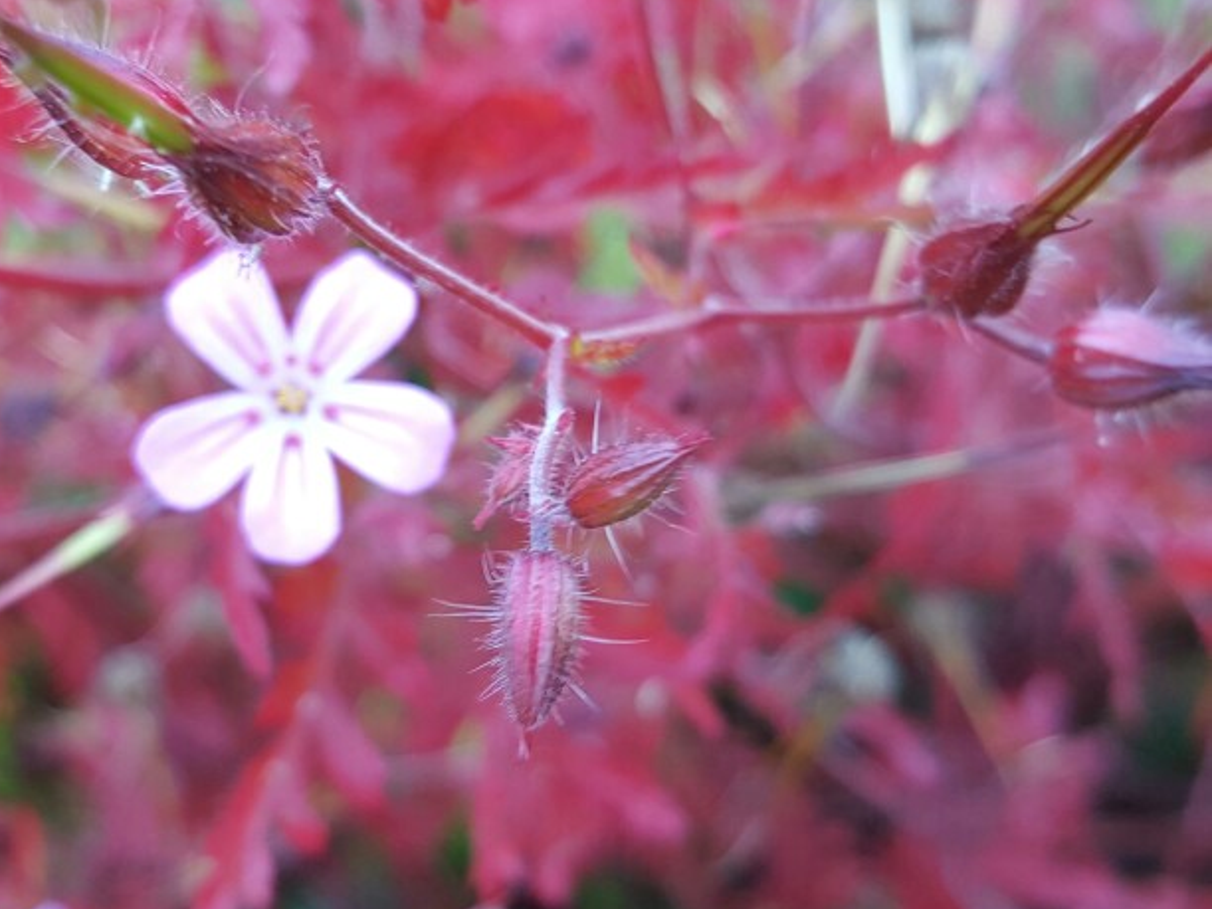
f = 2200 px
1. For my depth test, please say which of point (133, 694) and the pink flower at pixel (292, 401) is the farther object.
point (133, 694)
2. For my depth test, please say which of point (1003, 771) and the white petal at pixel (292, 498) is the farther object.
point (1003, 771)
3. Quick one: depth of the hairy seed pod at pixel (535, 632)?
about 9.6cm
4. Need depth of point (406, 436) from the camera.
about 10.9cm
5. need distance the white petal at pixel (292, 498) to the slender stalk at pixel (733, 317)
about 2.4cm
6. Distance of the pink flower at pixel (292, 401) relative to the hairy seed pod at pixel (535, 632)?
about 2.5cm
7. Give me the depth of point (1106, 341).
about 10.2cm
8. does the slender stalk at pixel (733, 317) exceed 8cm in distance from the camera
yes
